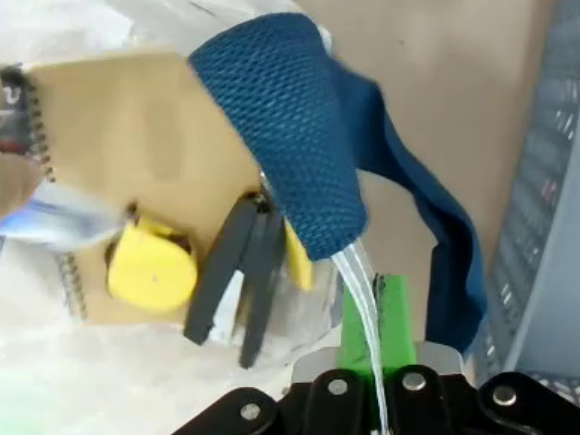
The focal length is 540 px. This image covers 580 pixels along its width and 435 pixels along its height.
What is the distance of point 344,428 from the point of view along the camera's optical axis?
0.306 ft

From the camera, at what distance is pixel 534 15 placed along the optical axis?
0.287 m

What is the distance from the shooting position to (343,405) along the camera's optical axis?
10.0 cm

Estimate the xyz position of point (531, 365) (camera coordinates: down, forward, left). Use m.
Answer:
(0.101, 0.334, -0.161)

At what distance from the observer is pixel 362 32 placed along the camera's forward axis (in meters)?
0.307

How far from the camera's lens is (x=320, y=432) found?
0.093m

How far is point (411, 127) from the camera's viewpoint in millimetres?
315

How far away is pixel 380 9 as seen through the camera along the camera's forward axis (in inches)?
11.93

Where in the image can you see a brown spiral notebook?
(126, 150)

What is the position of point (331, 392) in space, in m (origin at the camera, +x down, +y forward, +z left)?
(0.034, 0.104, -0.008)

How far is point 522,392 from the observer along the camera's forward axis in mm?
98
